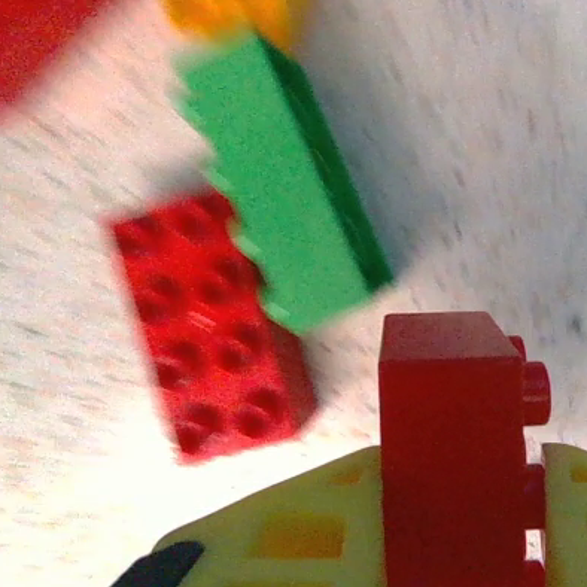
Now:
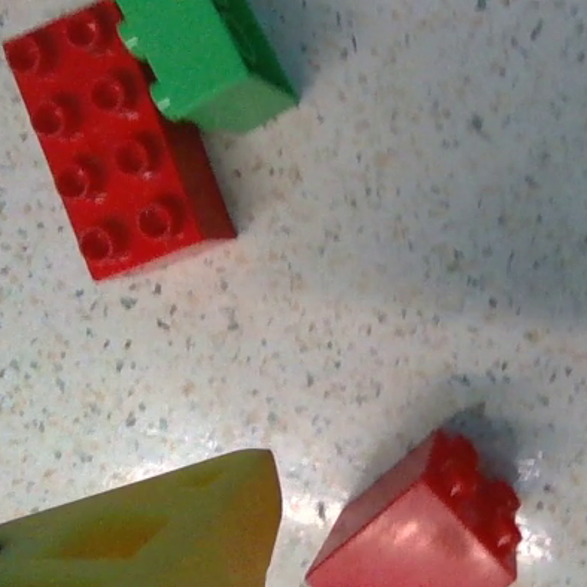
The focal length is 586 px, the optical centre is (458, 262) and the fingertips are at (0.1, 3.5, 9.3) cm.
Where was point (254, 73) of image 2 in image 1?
[368, 282]
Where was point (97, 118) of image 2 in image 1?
[199, 308]
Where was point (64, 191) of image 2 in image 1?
[158, 380]
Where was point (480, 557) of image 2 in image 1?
out of view
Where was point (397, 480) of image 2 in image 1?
out of view
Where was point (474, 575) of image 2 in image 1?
out of view
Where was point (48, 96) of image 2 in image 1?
[149, 280]
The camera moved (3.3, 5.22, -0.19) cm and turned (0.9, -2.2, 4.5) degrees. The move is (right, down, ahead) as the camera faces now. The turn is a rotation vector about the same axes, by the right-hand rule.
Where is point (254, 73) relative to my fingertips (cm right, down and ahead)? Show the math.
Match in image 1: (368, 282)
Lens distortion: small
With the camera's turn undone = (368, 282) rotated by (-0.9, 2.2, -4.5) degrees = (393, 297)
Parallax in y = 297 - 73 = 224 px
Pixels from centre = 297 - 262 = 35 px
Depth = (focal length * move down - pixels from centre * move ahead) / parallax = (586 * 5.22 - 35 * (-0.19)) / 224 = (3058.92 - (-6.65)) / 224 = 3065.57 / 224 = 13.7 cm
Right of the camera = (x - centre x) * depth / focal length = (254 - 458) * 13.7 / 586 = -4.8 cm
Down from the camera = (y - centre y) * depth / focal length = (73 - 262) * 13.7 / 586 = -4.4 cm
Offset = (right, down, depth) - fingertips = (-4.8, -4.4, 13.7) - (0.1, 3.5, 9.3) = (-4.9, -7.9, 4.4) cm
Between the fingers? no
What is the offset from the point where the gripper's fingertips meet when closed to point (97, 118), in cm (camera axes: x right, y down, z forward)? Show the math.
Match in image 1: (199, 308)
Lens distortion: small
With the camera's turn undone = (199, 308) rotated by (-0.9, 2.2, -4.5) degrees = (230, 335)
Parallax in y = 335 - 118 = 217 px
Pixels from centre = 335 - 262 = 73 px
Depth = (focal length * move down - pixels from centre * move ahead) / parallax = (586 * 5.22 - 73 * (-0.19)) / 217 = (3058.92 - (-13.87)) / 217 = 3072.79 / 217 = 14.2 cm
Right of the camera = (x - centre x) * depth / focal length = (97 - 458) * 14.2 / 586 = -8.7 cm
Down from the camera = (y - centre y) * depth / focal length = (118 - 262) * 14.2 / 586 = -3.5 cm
Offset = (right, down, depth) - fingertips = (-8.7, -3.5, 14.2) - (0.1, 3.5, 9.3) = (-8.8, -7.0, 4.9) cm
Between the fingers? no
